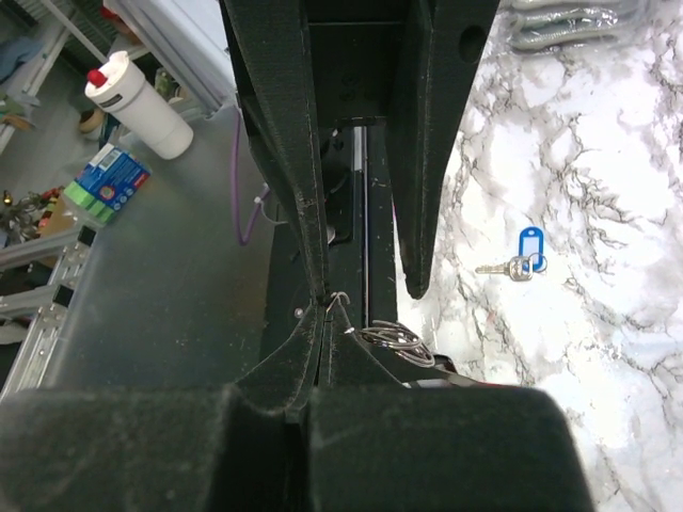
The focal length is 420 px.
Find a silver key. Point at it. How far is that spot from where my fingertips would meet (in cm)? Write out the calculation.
Where the fingertips would meet: pixel (327, 313), depth ≈ 14.9 cm
Silver key: pixel (513, 269), depth ≈ 40.7 cm
Ahead = object depth − fingertip depth = 40.7 − 14.9 = 25.8 cm
Right of the fingertips ≈ 17.1 cm
Down from the fingertips ≈ -0.9 cm
Straight-line distance = √(ahead² + right² + down²) = √(25.8² + 17.1² + (-0.9)²) = 31.0 cm
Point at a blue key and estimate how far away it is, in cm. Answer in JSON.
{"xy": [531, 235], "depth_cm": 41.7}
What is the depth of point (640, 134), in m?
0.422
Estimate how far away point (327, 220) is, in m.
0.531
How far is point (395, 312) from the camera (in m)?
0.439
